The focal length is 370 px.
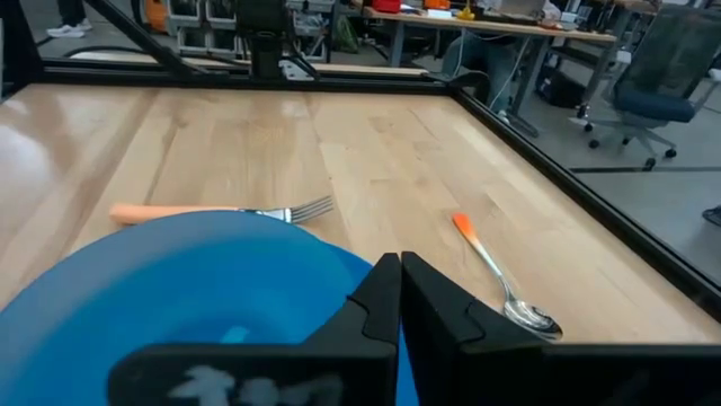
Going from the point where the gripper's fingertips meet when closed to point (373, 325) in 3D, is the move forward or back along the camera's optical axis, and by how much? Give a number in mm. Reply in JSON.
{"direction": "back", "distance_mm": 46}

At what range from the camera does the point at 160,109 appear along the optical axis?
1.750 ft

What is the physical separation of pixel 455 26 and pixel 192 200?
2.251 meters

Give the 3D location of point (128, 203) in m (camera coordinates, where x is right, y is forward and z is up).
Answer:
(-0.230, 0.355, 0.000)

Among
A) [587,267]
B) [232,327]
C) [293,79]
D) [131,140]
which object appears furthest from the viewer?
[293,79]

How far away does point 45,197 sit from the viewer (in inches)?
13.62

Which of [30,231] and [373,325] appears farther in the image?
[30,231]

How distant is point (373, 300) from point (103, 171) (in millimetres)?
430

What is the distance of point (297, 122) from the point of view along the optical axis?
1.806 ft

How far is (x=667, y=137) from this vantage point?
127.21 inches

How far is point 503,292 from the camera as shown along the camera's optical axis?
32.0 cm

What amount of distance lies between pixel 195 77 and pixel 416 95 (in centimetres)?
40.2

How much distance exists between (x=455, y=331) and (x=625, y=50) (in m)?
3.700

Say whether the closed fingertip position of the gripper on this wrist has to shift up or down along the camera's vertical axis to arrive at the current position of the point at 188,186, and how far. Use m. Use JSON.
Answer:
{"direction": "up", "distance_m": 0.037}

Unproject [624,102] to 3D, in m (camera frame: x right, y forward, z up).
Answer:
(1.713, 2.354, 0.665)

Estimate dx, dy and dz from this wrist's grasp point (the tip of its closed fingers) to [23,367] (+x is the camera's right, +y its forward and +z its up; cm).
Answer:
(-17.2, 6.2, -5.9)

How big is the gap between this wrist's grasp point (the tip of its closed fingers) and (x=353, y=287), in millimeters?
112

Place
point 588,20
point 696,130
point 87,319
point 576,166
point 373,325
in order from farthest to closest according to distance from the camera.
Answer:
1. point 696,130
2. point 588,20
3. point 576,166
4. point 87,319
5. point 373,325

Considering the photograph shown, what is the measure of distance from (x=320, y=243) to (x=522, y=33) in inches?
103.27

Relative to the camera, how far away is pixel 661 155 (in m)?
2.875

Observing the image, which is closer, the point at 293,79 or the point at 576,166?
the point at 293,79

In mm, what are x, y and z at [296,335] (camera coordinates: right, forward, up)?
(-45, 245, -89)

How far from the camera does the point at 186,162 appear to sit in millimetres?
425

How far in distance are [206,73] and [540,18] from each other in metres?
2.741

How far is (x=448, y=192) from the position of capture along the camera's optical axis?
0.441 m

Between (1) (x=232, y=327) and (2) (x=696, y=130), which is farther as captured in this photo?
(2) (x=696, y=130)

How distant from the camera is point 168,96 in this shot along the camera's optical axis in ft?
1.884
